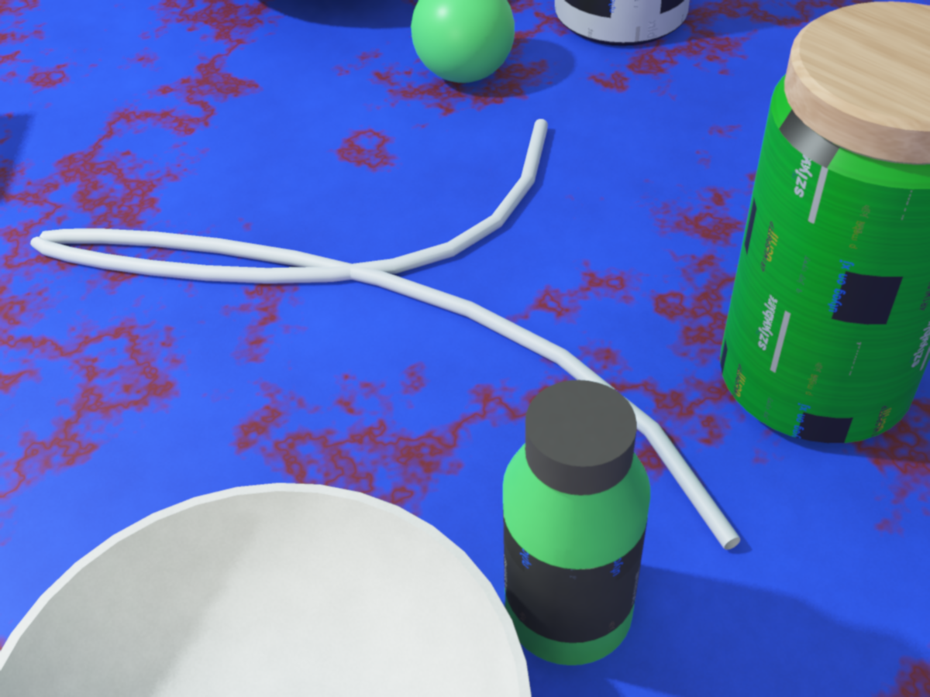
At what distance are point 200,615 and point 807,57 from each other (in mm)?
256

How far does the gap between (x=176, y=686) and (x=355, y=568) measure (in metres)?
0.067

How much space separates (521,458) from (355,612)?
0.285ft

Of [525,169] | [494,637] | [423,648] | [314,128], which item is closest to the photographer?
[494,637]

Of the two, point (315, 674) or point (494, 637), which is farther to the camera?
point (315, 674)

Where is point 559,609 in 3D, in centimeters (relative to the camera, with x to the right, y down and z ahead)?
(2.8, 7.8, 32.8)

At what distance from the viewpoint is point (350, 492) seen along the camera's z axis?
13.64 inches

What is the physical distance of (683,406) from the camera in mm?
424

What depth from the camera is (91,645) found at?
1.100 ft

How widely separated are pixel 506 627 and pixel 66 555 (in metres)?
0.170

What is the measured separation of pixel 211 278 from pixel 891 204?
0.283 metres

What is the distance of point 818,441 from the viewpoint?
0.402 metres

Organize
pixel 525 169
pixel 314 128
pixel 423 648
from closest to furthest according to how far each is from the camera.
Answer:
pixel 423 648 < pixel 525 169 < pixel 314 128

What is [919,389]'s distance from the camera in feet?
1.396

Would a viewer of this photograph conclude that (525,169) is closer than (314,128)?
Yes

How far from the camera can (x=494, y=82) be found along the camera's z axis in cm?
57.8

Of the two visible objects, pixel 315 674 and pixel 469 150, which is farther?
pixel 469 150

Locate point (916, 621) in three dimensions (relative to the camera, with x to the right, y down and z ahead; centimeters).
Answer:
(14.8, 8.9, 35.9)

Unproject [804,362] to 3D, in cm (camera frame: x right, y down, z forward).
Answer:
(11.7, 0.5, 37.7)

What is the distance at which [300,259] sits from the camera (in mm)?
481

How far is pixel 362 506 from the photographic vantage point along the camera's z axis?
1.130 feet

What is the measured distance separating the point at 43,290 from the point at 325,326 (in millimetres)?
129

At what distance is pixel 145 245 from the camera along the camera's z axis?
19.53 inches
